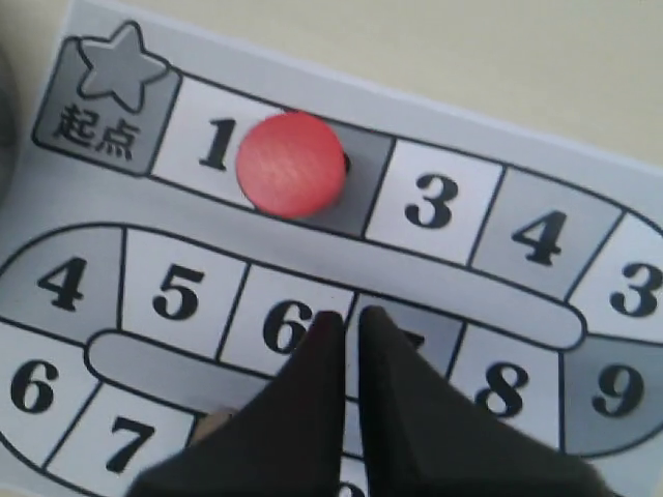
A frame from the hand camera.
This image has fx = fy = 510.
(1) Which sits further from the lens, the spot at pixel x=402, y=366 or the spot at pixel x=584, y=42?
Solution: Of the spot at pixel x=584, y=42 and the spot at pixel x=402, y=366, the one sitting further away is the spot at pixel x=584, y=42.
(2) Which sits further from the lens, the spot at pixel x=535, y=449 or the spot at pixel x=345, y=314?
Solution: Of the spot at pixel x=345, y=314 and the spot at pixel x=535, y=449, the one sitting further away is the spot at pixel x=345, y=314.
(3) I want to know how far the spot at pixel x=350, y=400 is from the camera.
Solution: The z-distance from the camera to the spot at pixel x=350, y=400 is 0.211 m.
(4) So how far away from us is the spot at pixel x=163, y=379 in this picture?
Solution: From the viewpoint of this photo, the spot at pixel x=163, y=379 is 0.214 m away.
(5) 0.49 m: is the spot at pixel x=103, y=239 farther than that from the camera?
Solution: no
